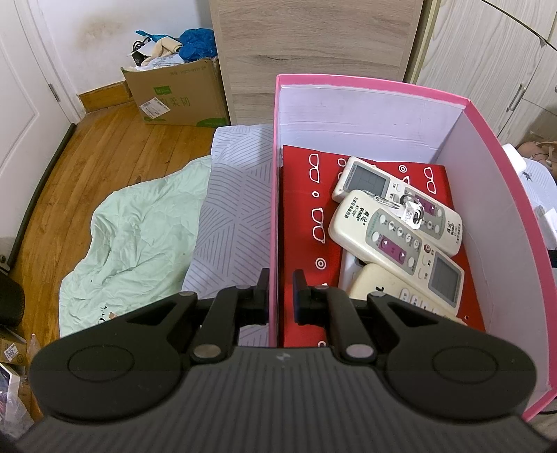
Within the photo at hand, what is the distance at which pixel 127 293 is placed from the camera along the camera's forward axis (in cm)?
52.6

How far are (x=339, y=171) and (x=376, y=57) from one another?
0.440m

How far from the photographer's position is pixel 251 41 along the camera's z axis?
1.609 feet

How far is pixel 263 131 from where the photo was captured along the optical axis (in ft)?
1.058

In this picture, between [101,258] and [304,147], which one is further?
[101,258]

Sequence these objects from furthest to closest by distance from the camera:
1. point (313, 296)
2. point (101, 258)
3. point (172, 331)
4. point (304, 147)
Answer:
point (101, 258)
point (304, 147)
point (313, 296)
point (172, 331)

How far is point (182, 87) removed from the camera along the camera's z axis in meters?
0.680

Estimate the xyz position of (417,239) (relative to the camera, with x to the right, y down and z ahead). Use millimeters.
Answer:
(118, 20, 205)

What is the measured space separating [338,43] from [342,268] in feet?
1.705

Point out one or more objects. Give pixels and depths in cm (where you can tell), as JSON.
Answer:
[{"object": "wooden floor", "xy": [104, 157], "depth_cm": 81.4}, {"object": "mint green sheet", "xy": [139, 240], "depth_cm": 60.2}, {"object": "pink box", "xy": [515, 195]}, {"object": "cardboard carton", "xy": [178, 94], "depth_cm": 71.1}]

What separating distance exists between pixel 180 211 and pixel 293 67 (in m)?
0.464

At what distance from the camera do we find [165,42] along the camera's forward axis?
69.0 cm

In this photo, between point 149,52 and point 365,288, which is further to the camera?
point 149,52

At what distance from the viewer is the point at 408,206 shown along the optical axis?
22.9cm

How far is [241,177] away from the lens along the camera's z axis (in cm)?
27.9

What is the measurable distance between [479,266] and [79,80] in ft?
4.995

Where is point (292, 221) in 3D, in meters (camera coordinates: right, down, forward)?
(0.009, 0.004, 0.221)

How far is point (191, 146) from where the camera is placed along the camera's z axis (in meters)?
0.808
